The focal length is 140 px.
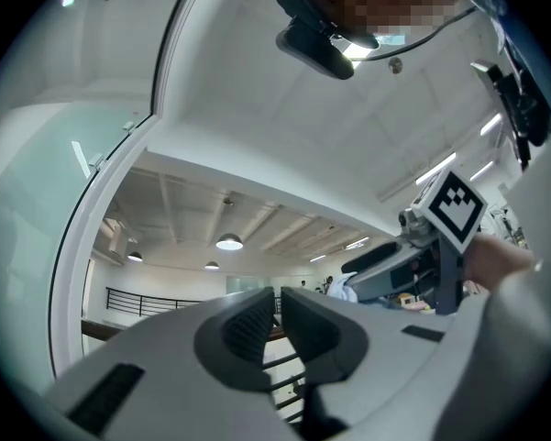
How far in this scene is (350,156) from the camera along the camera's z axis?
2.778m

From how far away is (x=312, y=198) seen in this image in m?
1.573

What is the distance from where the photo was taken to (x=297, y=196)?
143.6cm

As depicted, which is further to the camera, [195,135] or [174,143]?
[195,135]

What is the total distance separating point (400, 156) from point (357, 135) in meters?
1.654

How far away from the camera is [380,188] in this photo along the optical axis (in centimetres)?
376.6

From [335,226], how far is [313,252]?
233.9 cm

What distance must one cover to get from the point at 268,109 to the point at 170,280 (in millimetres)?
6050

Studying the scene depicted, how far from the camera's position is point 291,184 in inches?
57.94

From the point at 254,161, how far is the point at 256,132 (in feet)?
2.203

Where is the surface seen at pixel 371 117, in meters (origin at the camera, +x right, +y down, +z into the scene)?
(1.836, -1.987, 1.955)

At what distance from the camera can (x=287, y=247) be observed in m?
6.799

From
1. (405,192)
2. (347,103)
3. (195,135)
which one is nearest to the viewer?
(195,135)

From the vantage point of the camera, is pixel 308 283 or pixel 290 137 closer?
pixel 290 137

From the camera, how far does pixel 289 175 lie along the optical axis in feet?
5.089

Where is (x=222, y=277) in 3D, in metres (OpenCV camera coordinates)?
(-2.285, 2.436, 5.499)

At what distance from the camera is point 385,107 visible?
1730mm

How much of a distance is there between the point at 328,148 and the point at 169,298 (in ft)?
22.375

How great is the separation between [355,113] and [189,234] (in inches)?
233.02

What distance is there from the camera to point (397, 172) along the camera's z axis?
10.495 feet

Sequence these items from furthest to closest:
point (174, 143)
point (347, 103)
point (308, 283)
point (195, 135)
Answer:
point (308, 283) > point (347, 103) > point (195, 135) > point (174, 143)

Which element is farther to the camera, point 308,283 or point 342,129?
point 308,283

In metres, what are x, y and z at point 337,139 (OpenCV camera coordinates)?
(1.253, -1.641, 2.418)
